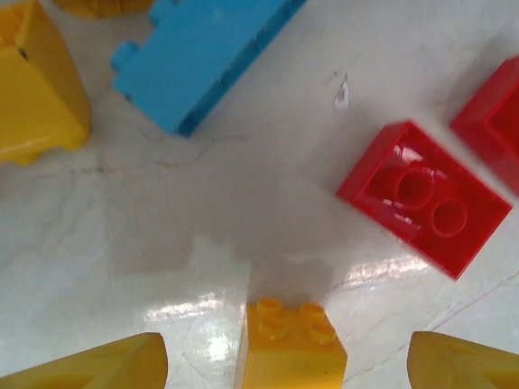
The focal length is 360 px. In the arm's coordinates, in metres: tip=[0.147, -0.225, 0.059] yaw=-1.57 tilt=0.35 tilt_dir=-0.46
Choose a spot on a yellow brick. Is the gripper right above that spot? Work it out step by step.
Yellow brick: at (291, 384)
Spot straight below the gripper: (274, 314)
Offset right in the image ≈ 0.004 m
Offset up in the image ≈ -0.019 m
Image right, in the arm's axes = (cos(yaw), sin(yaw)) = (cos(-1.57), sin(-1.57)) = (0.001, -1.000)
Image up, in the arm's axes = (-sin(yaw), cos(yaw)) = (1.000, 0.001)
Move = offset right × image right + offset up × image up = 0.004 × (0.001, -1.000) + (-0.019) × (1.000, 0.001) = (-0.019, -0.004) m
New position = tip + move = (0.147, -0.225) + (-0.019, -0.004) = (0.128, -0.229) m
Length of the move = √((-0.019)² + (-0.004)²) = 0.019 m
Lined up (within 0.02 m)? 0.019 < 0.02, so yes
